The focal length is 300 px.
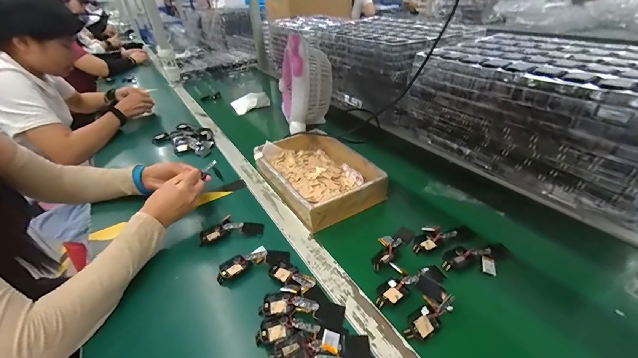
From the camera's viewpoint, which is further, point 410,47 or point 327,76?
point 327,76

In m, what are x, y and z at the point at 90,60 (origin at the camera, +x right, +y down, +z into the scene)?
(-1.217, -0.633, 1.573)

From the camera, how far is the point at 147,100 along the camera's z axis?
1.007m

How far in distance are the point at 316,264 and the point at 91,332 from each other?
0.309 metres

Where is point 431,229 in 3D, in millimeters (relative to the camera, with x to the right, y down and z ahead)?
(190, 86, 500)

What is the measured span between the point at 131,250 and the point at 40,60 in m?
0.762

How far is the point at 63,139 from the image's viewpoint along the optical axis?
816 millimetres

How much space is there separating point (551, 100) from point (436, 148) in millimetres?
289

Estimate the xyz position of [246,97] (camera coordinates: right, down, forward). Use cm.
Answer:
(-26.5, -29.7, 108.2)

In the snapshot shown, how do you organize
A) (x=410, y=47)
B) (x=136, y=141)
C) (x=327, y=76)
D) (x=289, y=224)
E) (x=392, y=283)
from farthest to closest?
(x=136, y=141)
(x=327, y=76)
(x=410, y=47)
(x=289, y=224)
(x=392, y=283)

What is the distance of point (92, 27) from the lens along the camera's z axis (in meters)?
0.857

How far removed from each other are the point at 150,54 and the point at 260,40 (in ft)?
3.112

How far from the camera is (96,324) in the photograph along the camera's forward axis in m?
0.390

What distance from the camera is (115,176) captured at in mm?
614

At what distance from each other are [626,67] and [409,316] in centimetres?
56.5

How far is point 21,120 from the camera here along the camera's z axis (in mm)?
770

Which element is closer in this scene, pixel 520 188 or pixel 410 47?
pixel 520 188

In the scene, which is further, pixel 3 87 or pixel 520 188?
pixel 3 87

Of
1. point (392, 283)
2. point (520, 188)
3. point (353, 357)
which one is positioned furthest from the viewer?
point (520, 188)

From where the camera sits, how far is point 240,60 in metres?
1.557

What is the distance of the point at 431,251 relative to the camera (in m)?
0.466

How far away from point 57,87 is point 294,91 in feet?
2.919

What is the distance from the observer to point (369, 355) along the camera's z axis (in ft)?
1.122
